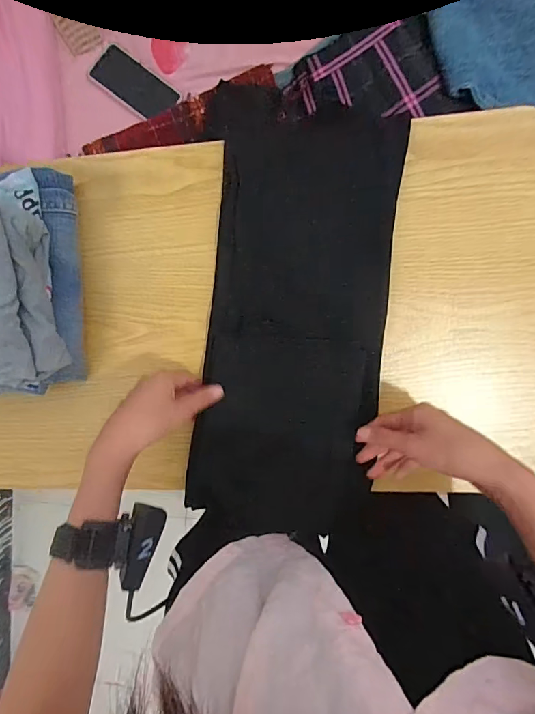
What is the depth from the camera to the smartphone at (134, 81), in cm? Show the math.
Edge pixels: (99, 57), (167, 109)
Actual size across the view ~ 15.3 cm
Size in the image = sqrt((167 - 99)**2 + (109 - 57)**2) = 86 px
Focal length ~ 430 px
Distance from the camera = focal length * actual size / size in the image = 430 * 15.3 / 86 = 76.5 cm
